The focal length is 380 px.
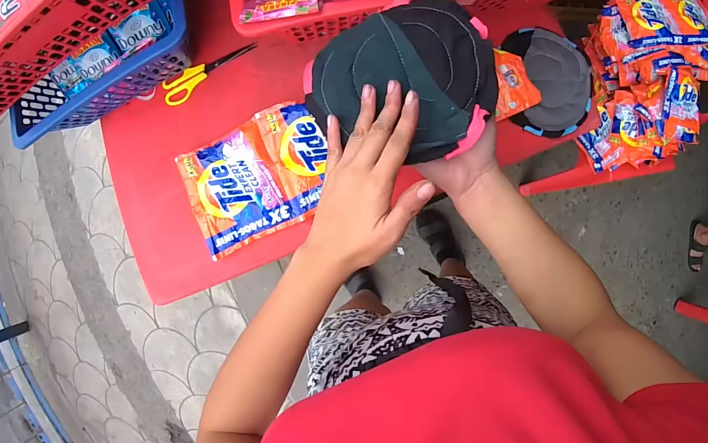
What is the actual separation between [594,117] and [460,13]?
34.0cm

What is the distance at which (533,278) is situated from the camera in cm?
29.3

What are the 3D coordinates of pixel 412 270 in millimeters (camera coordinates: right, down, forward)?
(192, 163, 1219)

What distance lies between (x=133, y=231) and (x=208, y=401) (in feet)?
1.049

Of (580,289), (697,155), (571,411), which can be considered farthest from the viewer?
(697,155)

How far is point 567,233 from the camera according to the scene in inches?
46.94

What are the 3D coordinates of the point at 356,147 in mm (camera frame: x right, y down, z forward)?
(2, -58, 291)

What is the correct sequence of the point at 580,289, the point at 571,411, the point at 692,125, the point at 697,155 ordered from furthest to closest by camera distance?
the point at 697,155
the point at 692,125
the point at 580,289
the point at 571,411

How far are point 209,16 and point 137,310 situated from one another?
3.773ft

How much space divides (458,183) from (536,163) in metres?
1.076

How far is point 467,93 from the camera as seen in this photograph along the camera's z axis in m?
0.272

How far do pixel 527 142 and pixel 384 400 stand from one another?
437 mm

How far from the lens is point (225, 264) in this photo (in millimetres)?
479

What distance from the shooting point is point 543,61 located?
46.8 centimetres

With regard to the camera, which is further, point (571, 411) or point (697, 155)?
point (697, 155)

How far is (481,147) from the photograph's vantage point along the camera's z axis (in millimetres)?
285

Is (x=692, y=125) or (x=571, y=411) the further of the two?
(x=692, y=125)

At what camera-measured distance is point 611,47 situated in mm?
593

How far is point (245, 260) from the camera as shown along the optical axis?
483 mm

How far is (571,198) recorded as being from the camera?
117.9cm

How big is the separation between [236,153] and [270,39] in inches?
7.03

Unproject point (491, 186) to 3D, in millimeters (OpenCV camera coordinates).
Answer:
(114, -29, 295)

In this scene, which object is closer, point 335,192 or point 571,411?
point 571,411
